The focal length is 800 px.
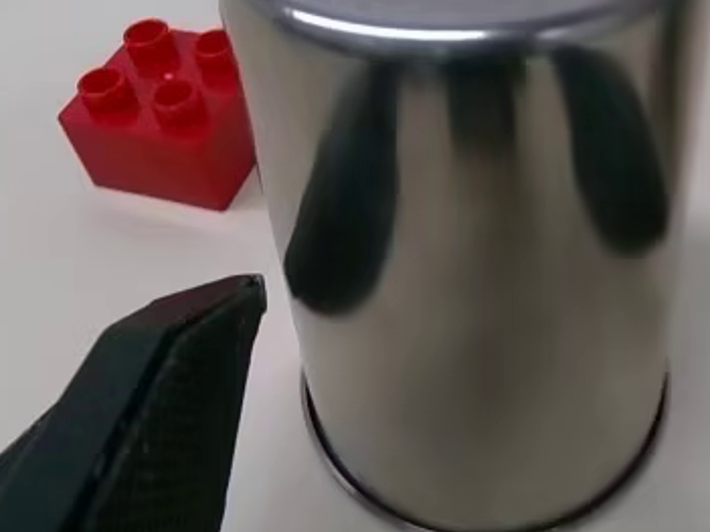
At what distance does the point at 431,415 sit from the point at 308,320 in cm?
2.0

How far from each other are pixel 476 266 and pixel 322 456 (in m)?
0.053

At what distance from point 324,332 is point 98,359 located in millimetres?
32

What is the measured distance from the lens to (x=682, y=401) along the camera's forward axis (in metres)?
0.115

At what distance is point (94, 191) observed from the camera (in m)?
0.186

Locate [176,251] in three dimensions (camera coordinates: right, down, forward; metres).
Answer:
(-0.037, -0.003, 0.173)

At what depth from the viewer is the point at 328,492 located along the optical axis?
118mm

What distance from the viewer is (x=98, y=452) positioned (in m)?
0.065

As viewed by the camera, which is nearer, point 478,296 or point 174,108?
point 478,296

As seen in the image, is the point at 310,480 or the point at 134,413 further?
the point at 310,480

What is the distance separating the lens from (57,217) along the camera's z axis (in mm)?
182

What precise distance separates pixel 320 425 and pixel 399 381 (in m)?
0.035

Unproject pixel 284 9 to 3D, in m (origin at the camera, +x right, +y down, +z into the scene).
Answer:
(-0.006, -0.023, 0.072)

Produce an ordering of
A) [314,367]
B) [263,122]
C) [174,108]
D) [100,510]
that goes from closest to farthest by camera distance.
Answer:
[100,510], [263,122], [314,367], [174,108]

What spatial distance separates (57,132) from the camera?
0.199 metres

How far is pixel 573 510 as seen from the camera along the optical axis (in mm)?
111

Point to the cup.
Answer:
(474,156)

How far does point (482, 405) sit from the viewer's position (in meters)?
0.096
